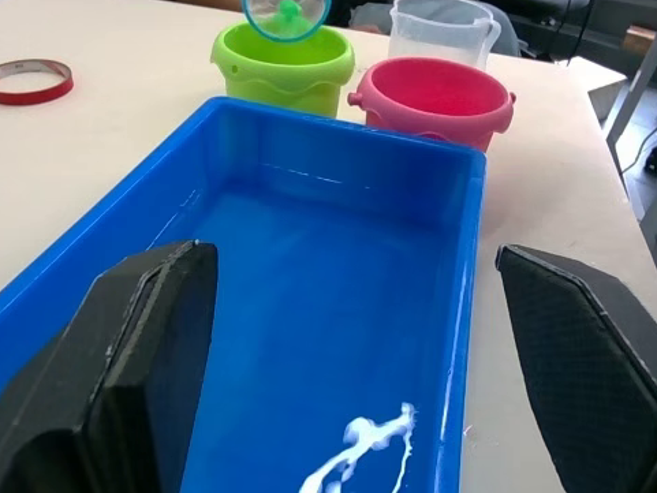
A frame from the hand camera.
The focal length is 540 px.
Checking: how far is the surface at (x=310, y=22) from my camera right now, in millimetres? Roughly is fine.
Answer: 433
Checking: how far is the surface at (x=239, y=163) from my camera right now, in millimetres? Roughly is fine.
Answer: 395
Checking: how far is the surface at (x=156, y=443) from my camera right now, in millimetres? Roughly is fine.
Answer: 64
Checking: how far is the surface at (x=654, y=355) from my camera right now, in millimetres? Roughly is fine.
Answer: 62
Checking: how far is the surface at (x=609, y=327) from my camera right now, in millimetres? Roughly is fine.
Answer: 66
